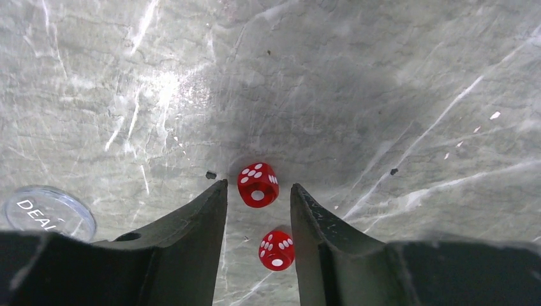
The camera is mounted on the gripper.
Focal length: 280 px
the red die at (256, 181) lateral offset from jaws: left 0.1 cm
